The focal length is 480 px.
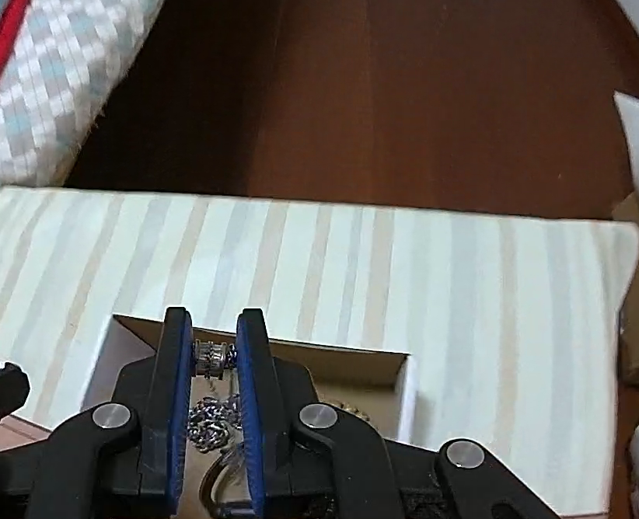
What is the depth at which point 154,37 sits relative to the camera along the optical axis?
3.994 ft

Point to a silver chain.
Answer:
(213,360)

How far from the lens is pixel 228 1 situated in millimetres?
1266

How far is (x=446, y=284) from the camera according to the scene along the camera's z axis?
13.19 inches

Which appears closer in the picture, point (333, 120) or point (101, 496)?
point (101, 496)

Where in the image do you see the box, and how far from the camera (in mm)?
(406,391), 235 mm

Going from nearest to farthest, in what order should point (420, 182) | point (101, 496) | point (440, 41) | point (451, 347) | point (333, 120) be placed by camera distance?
point (101, 496) < point (451, 347) < point (420, 182) < point (333, 120) < point (440, 41)

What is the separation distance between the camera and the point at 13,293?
357mm

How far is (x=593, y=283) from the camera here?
322 mm

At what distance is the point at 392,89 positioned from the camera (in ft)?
3.390

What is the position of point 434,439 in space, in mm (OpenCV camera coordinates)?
(78, 115, 287)

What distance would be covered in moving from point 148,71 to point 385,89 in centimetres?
62.7

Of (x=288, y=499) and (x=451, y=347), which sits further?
(x=451, y=347)

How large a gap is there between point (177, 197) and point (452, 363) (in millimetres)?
257

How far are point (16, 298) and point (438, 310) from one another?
0.343 metres

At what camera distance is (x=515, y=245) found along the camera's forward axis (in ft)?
1.124

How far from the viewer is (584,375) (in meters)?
0.293

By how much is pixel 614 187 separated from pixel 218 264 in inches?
34.68

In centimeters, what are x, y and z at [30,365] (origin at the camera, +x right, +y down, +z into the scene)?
(-22.3, 9.2, 32.6)
